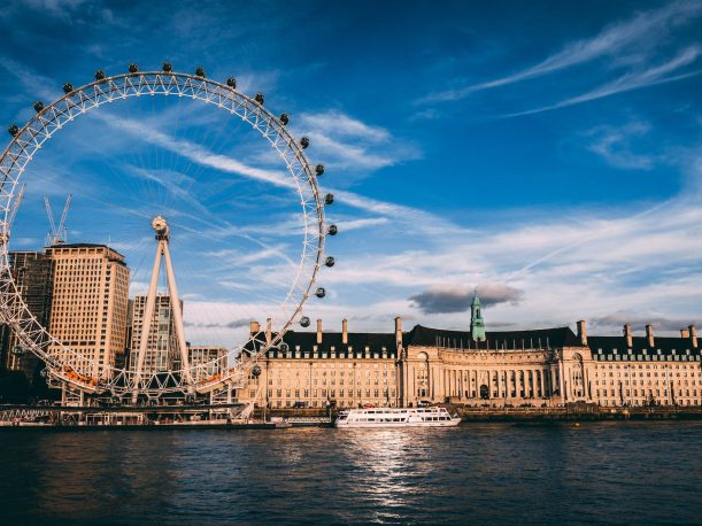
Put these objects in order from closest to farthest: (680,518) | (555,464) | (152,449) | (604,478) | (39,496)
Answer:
(680,518)
(39,496)
(604,478)
(555,464)
(152,449)

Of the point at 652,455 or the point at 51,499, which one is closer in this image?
the point at 51,499

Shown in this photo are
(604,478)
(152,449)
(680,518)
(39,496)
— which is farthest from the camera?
(152,449)

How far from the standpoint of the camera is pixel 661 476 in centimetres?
5181

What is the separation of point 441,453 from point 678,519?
36625 millimetres

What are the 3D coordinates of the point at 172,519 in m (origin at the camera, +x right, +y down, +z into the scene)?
(-9.58, 13.85, 36.13)

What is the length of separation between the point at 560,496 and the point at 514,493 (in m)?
3.02

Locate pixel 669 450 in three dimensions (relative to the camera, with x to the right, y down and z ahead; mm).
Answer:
(34476, 20386, 71384)

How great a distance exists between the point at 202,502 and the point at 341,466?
19.2 m

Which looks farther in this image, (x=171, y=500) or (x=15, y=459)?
(x=15, y=459)

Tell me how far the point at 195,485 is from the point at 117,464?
49.2 ft

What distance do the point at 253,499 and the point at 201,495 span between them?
375 centimetres

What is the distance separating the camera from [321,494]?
43.4m

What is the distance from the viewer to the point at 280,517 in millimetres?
36373

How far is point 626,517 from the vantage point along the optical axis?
118ft

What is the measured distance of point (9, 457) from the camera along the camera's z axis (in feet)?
217

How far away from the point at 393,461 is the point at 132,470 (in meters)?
23.5

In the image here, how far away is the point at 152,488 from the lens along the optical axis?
46043 millimetres

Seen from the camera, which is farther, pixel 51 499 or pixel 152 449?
pixel 152 449

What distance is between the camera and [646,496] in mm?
42462

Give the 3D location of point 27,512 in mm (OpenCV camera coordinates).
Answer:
(-18182, 14058, 37867)

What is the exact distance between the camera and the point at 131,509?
1526 inches

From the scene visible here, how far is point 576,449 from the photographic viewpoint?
74.6m
